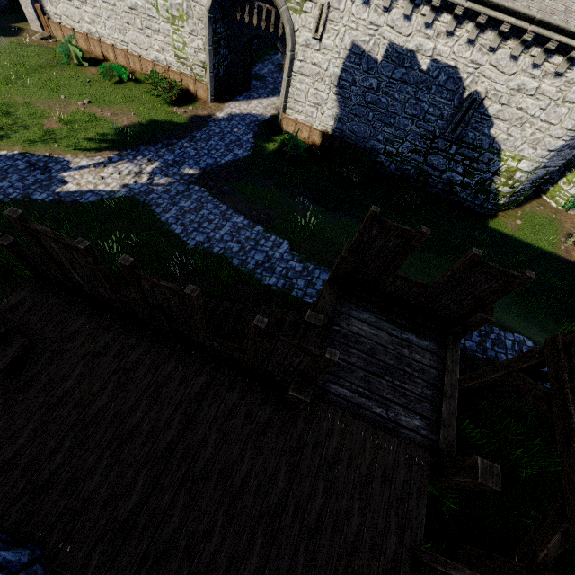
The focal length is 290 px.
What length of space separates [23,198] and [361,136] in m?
17.6

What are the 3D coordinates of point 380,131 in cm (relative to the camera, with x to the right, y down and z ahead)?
(546, -916, 1689)

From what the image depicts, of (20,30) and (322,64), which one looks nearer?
(322,64)

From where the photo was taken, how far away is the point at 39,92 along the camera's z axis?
16594 mm

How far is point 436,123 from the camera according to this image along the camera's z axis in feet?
51.0

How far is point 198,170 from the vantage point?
1557 cm

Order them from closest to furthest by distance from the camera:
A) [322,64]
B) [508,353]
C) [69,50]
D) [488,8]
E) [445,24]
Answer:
[508,353]
[488,8]
[445,24]
[322,64]
[69,50]

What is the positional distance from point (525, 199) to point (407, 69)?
12986 mm

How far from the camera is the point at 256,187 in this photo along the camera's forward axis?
15266 millimetres

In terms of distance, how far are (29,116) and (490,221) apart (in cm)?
2714

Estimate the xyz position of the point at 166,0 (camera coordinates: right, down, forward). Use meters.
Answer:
(-6.68, -15.87, 15.89)

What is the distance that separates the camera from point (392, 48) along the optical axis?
1391 cm

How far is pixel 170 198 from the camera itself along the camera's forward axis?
14008 millimetres

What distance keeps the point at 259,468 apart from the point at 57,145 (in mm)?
18092

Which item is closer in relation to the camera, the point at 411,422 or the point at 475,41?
the point at 411,422

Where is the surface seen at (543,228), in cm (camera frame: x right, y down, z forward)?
(1652, -380, 1858)

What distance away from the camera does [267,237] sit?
12578 millimetres

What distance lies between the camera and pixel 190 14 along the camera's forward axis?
15953 millimetres

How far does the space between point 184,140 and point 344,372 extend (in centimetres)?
1655

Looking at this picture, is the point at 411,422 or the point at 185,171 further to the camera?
the point at 185,171

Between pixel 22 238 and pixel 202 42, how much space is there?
1456 cm

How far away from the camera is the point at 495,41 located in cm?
1236

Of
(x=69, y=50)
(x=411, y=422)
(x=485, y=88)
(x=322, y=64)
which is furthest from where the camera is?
(x=69, y=50)
